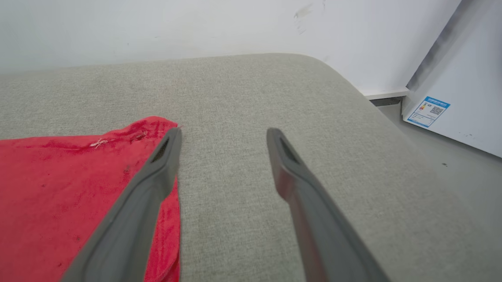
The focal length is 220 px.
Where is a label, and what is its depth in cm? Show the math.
Pixel: (432, 108)
Edges: (420, 104), (436, 119)
Span in the image = √((436 − 420)² + (119 − 104)²) = 22 px
Real span ≈ 7.6 cm
Distance from the camera = focal length × real span / span in the image = 220 × 7.6 / 22 = 76.0 cm
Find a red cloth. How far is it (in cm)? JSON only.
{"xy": [30, 189], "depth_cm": 18.1}
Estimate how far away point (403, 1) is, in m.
0.563
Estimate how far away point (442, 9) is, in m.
0.597
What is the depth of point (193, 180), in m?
0.196
